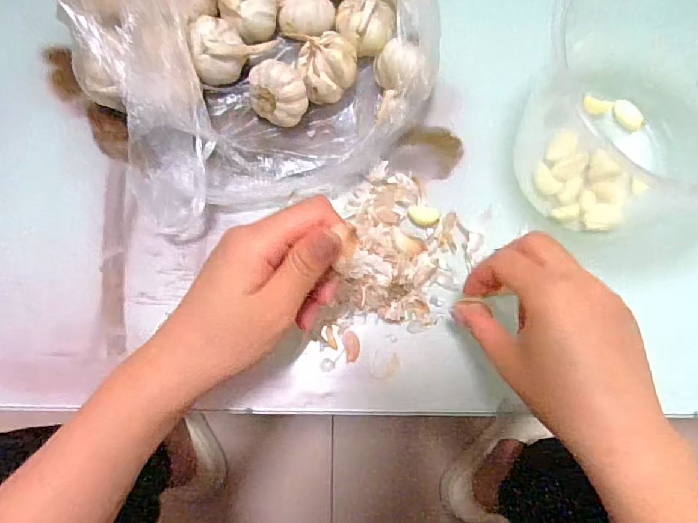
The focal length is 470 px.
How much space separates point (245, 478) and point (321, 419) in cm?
14.6

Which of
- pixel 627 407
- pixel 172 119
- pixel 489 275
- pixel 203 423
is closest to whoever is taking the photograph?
pixel 627 407

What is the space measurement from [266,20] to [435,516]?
2.348 feet

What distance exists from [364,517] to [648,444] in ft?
2.038

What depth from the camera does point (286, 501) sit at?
0.729m

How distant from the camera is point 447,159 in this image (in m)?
0.358

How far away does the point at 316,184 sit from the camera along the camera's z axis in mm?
350

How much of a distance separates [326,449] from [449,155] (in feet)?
1.835

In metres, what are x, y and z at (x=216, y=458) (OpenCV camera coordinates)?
(-0.203, 0.304, 0.717)

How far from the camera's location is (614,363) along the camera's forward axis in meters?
0.223

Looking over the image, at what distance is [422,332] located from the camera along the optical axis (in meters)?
0.330

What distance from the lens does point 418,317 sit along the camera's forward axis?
0.329 m

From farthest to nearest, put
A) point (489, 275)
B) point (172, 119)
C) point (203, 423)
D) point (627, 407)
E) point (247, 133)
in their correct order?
point (203, 423) → point (247, 133) → point (172, 119) → point (489, 275) → point (627, 407)

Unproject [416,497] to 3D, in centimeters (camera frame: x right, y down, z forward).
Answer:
(10.6, 37.4, 73.7)

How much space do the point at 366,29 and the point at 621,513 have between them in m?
0.336

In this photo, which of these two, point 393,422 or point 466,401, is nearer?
point 466,401

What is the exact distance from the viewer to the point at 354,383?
0.324 m

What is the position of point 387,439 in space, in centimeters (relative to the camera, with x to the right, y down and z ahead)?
(6.2, 28.9, 75.4)

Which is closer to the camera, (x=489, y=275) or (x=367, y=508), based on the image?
(x=489, y=275)

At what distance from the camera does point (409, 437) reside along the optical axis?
0.751 m

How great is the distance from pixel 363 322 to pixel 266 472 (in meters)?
0.521

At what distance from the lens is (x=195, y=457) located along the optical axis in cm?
70.4

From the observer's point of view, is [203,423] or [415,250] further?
[203,423]
